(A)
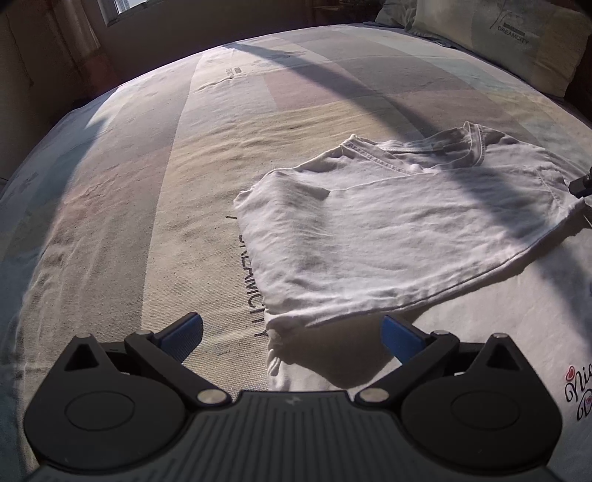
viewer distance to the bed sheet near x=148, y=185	322mm
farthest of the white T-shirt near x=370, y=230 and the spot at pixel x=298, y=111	The spot at pixel x=298, y=111
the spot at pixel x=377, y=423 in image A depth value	49mm
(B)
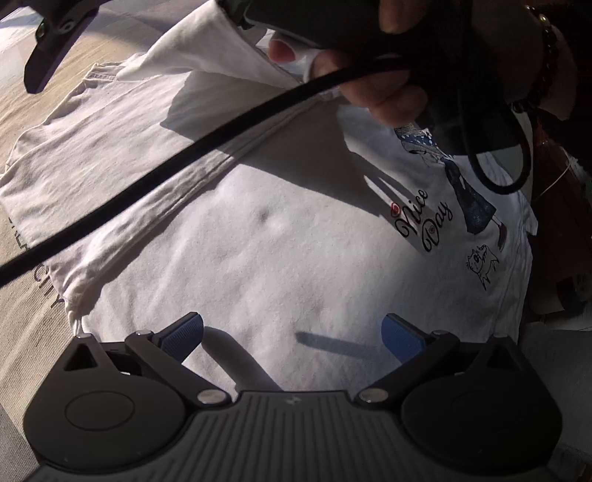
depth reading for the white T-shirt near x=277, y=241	182mm
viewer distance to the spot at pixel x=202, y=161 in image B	186mm
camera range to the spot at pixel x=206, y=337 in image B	151mm
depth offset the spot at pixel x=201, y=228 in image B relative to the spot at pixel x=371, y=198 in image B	-41mm
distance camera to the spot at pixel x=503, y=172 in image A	248mm
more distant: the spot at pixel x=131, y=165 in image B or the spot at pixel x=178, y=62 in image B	The spot at pixel x=131, y=165 in image B
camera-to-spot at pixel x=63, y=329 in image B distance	124mm
